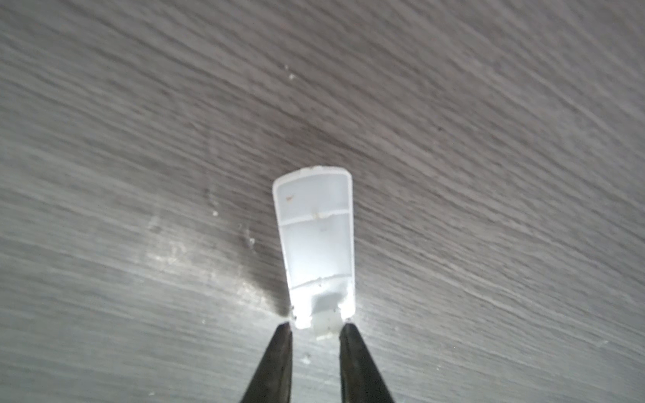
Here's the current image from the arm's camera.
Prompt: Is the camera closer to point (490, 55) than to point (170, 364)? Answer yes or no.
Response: yes

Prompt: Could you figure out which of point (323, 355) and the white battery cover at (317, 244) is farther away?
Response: point (323, 355)

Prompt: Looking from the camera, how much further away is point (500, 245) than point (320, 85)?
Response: 3.3 cm

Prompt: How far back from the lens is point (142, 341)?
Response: 9.9 cm

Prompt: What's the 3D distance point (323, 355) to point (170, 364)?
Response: 6.3 cm

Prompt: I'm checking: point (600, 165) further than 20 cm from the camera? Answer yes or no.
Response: no

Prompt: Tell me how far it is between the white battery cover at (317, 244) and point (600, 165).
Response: 10.9 cm

